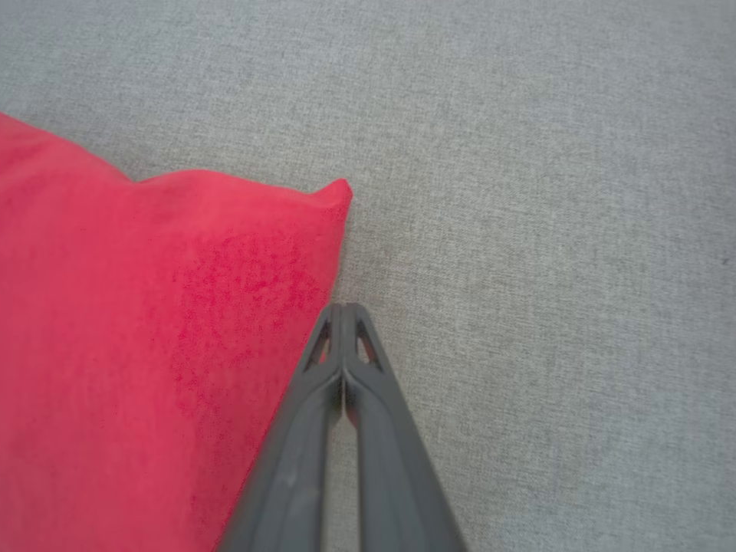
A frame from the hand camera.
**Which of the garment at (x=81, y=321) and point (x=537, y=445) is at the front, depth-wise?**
garment at (x=81, y=321)

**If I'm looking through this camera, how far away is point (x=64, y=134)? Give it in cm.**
17.5

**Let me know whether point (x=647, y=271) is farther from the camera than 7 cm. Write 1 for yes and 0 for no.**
1

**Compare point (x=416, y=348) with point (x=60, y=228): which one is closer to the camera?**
point (x=60, y=228)

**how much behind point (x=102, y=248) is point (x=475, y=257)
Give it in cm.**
4.3

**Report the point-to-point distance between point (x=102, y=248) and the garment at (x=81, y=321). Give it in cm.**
2.4

